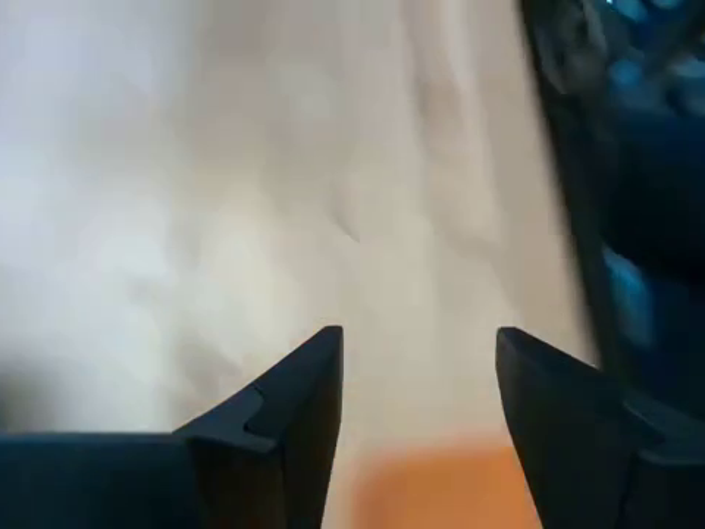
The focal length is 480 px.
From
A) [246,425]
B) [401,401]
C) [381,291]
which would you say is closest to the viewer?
[246,425]

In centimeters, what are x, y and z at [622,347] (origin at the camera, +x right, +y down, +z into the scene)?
(15.3, 4.7, 26.4)

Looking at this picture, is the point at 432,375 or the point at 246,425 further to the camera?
the point at 432,375

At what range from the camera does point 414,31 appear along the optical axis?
0.33 metres

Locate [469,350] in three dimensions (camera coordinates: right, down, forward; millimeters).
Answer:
(63, 46, 252)

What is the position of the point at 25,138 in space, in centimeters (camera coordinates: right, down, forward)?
(-17.3, -6.7, 25.5)

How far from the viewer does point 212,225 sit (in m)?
0.26

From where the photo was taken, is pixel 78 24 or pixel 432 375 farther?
pixel 78 24

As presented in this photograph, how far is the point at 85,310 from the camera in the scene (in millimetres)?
227

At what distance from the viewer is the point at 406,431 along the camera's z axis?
0.23m

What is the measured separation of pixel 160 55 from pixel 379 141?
14.1 centimetres

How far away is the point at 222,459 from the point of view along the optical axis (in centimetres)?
4.2

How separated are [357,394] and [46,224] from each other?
0.584 ft

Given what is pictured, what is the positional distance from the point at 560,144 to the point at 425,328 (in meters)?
0.16

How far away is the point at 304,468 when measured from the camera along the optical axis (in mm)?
71

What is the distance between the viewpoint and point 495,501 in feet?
0.75

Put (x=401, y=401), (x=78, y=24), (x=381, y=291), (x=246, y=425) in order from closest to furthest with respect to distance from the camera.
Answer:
(x=246, y=425) → (x=401, y=401) → (x=381, y=291) → (x=78, y=24)

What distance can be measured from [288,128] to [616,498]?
26.2 centimetres

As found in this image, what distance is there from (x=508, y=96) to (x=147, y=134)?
23.5cm

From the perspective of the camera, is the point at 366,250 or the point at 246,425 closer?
the point at 246,425

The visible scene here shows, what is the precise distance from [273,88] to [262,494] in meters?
0.28

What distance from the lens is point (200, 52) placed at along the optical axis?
0.964 feet

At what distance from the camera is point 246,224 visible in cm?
26.0
